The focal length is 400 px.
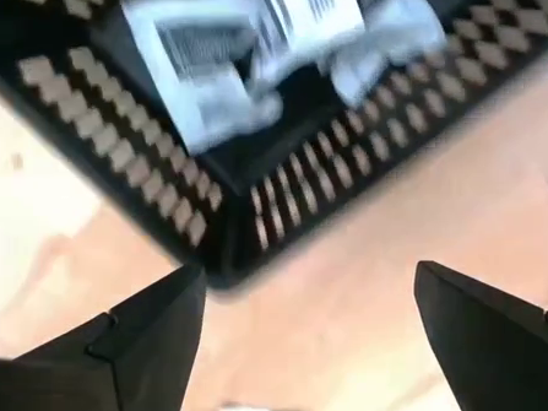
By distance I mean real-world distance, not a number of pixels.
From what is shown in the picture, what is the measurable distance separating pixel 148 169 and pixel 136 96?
1.37 inches

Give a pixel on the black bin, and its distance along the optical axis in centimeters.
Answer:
[243,214], 15.2 centimeters

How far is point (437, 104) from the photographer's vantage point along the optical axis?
121 millimetres

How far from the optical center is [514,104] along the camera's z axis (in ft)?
0.52

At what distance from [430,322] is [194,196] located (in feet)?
0.29

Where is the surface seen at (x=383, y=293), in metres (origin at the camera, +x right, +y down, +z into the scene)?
(0.052, 0.042, 0.191)

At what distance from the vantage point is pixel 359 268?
18.6cm

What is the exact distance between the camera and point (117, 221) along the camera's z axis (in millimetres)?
177

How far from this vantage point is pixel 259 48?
14.3 cm

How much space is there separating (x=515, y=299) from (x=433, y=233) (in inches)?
4.00

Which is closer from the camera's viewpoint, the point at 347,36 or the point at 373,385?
the point at 347,36

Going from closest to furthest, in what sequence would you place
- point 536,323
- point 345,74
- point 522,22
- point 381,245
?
point 536,323, point 522,22, point 345,74, point 381,245

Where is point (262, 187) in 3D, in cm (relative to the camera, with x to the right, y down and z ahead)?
(-0.4, -0.7, 15.9)

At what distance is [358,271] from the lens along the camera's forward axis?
186mm

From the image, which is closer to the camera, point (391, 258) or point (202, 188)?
point (202, 188)

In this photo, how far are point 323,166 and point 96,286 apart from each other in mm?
126

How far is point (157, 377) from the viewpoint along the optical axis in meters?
0.07

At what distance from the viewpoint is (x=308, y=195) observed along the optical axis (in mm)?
132
